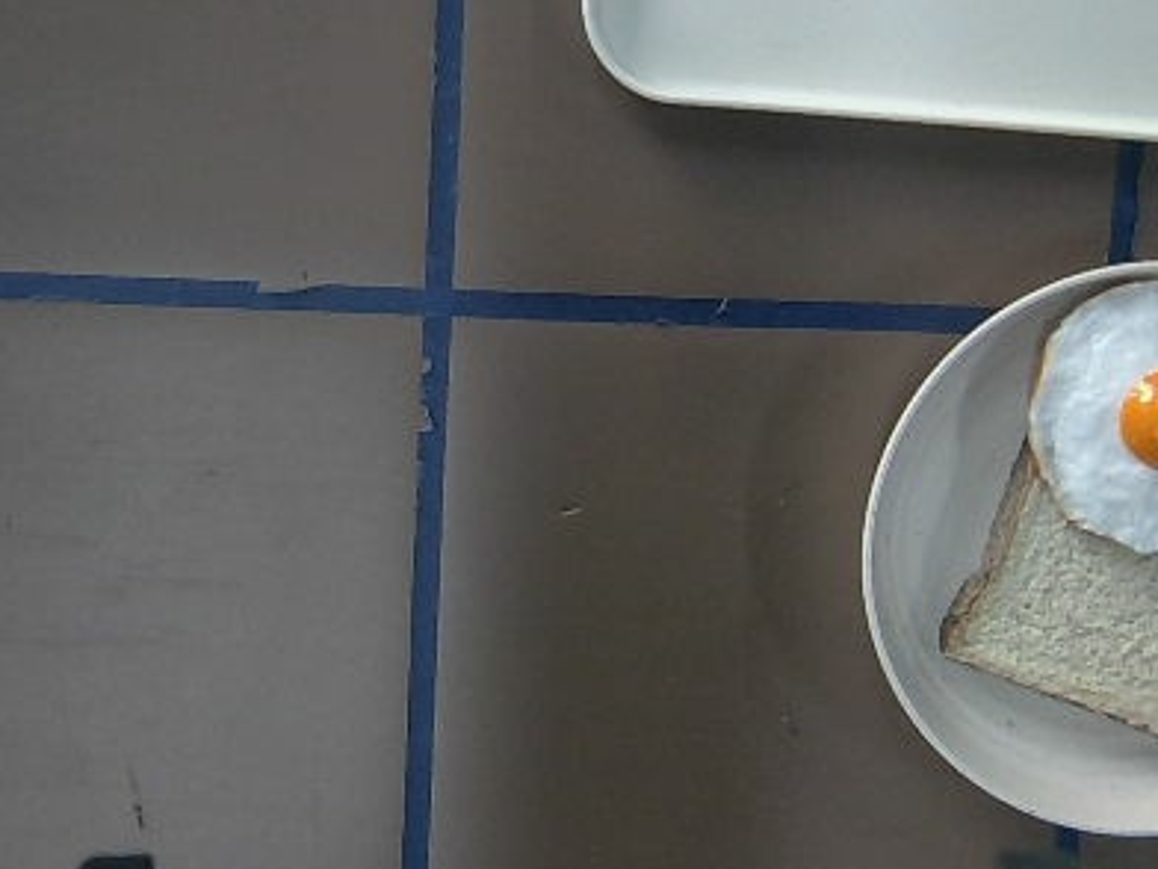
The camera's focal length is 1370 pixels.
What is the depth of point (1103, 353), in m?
0.46
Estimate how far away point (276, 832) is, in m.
0.51
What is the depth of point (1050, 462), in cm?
46.6
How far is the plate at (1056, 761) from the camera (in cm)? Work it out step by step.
Real size ~ 19.8 cm
Edges: (1128, 264), (1128, 835)
Apparent size = 835 - 264 = 571 px
Distance = focal length * real size / apparent size = 1370 * 19.8 / 571 = 47.5 cm
